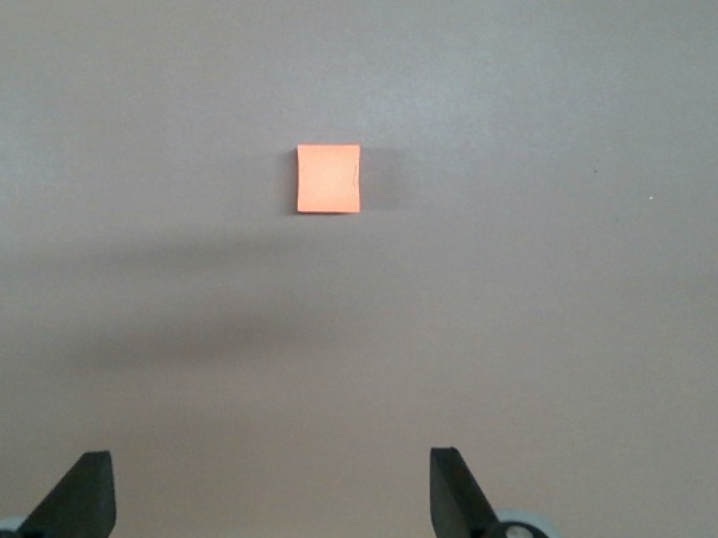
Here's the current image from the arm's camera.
how far is the orange block near (327, 166) off the gripper centerline, left or right (m)?

right by 0.033

The orange block near (327, 166): does the gripper go up or down in its camera picture to point straight at it?

up

how far is the orange block near (327, 166) in front of gripper along the direction its pointing
[m]

0.377

